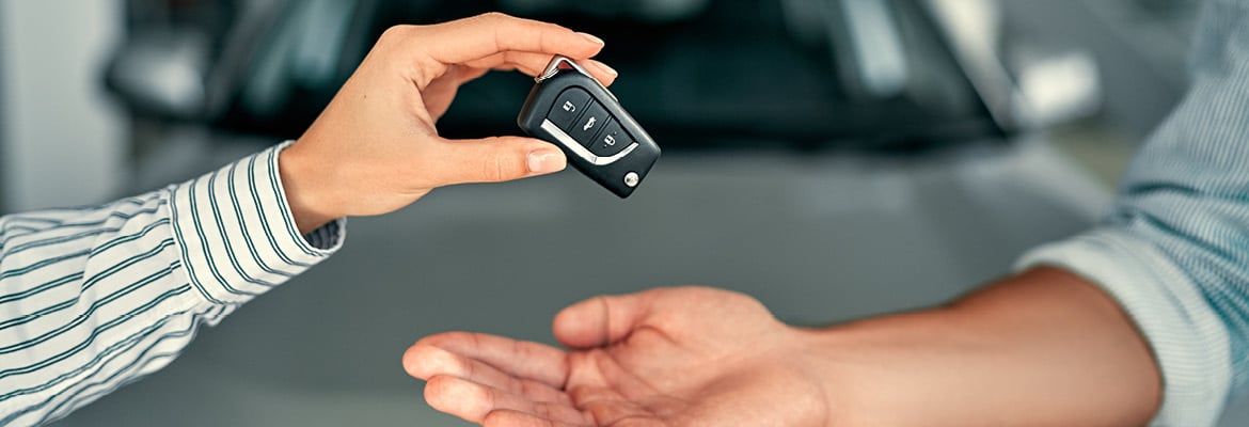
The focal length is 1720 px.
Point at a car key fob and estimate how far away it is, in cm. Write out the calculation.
Pixel: (588, 126)
Endpoints: (535, 79), (644, 177)
Size in the image = √((644 - 535)² + (177 - 79)²) = 147 px
Physical size ≈ 6.6 cm
Depth = focal length · physical size / size in the image = 1720 · 6.6 / 147 = 77.2 cm
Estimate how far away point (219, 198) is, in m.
0.804
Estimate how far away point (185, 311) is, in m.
0.813
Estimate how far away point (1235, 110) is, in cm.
92.1
